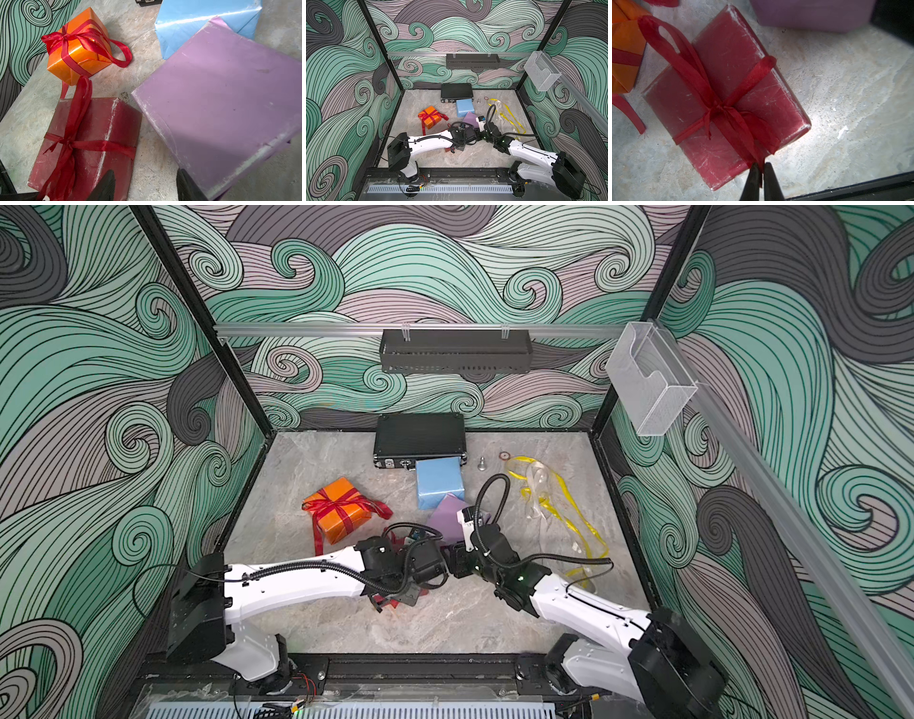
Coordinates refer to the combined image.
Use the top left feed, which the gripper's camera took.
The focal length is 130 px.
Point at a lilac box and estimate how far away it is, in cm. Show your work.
Position in the image: (234, 108)
Edge pixels: (171, 151), (282, 53)
Apparent size = sqrt((282 - 171)**2 + (151 - 53)**2) = 148 px
Real size ~ 13.4 cm
Depth = focal length * real size / apparent size = 130 * 13.4 / 148 = 11.8 cm
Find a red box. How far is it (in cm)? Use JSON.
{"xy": [114, 123], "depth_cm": 17.4}
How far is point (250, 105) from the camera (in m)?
0.115
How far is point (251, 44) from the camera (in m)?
0.135
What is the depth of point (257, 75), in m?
0.121
